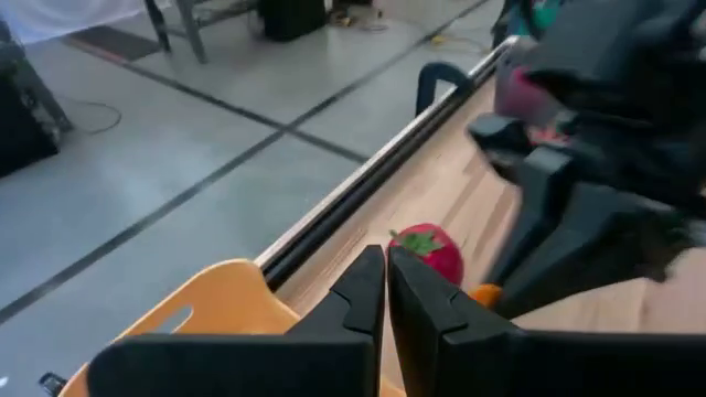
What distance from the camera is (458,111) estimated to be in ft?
1.841

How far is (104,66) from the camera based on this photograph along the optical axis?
325.2 centimetres

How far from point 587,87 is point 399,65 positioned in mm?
2991

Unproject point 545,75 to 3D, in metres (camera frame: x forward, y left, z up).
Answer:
(0.149, -0.080, 0.053)

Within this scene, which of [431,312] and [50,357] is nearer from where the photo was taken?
[431,312]

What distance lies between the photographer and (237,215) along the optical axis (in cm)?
170.2

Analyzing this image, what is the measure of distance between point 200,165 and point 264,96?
2.874ft

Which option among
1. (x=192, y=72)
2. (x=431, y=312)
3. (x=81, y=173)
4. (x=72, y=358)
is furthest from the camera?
(x=192, y=72)

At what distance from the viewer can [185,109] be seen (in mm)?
2555

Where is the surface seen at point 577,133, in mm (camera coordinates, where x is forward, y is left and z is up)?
(175, -109, 33)

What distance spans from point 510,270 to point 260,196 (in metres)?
1.708

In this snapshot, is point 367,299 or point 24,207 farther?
point 24,207

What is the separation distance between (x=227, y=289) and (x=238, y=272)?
17 millimetres

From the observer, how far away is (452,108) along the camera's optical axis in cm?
55.5

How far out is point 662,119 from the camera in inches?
5.57

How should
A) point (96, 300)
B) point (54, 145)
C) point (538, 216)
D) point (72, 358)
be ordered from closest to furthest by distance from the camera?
point (538, 216) → point (72, 358) → point (96, 300) → point (54, 145)

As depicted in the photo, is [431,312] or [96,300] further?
[96,300]

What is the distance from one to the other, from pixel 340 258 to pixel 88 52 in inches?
174.85

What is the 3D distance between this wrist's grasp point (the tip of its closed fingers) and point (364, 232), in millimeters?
276

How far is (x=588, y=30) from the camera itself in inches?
5.39

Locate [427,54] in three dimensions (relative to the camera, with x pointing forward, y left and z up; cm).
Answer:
(307.0, -62.1, 126.7)

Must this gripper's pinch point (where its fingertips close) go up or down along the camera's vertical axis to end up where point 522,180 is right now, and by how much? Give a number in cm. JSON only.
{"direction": "up", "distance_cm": 3.0}

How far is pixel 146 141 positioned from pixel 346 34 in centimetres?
220.7

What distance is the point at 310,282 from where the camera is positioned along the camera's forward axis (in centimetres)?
34.0

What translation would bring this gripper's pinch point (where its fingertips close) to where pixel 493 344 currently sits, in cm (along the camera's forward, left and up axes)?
(-6.8, -0.6, 0.2)

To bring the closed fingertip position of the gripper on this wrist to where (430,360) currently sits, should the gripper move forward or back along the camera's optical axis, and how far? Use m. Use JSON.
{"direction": "back", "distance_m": 0.046}

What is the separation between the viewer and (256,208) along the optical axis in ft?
5.668
